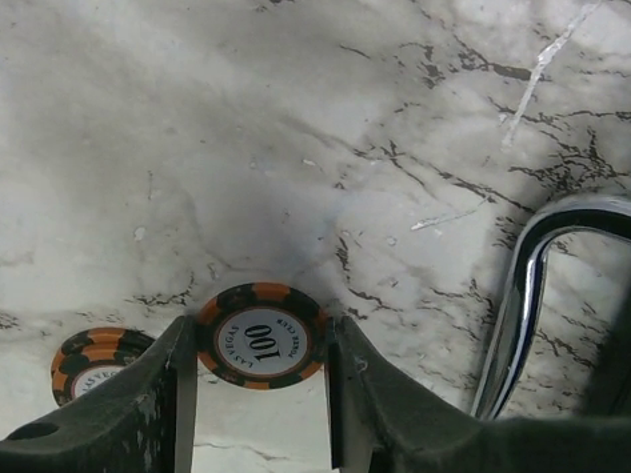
| the surface at <110, 43> depth | 0.108 meters |
| distance camera to the surface at <114, 0> | 0.104 meters |
| the surface at <364, 420> distance from lens | 0.079 meters |
| camera-to-surface at <311, 276> distance | 0.142 meters |
| lens-to-surface at <526, 204> distance | 0.134 meters |
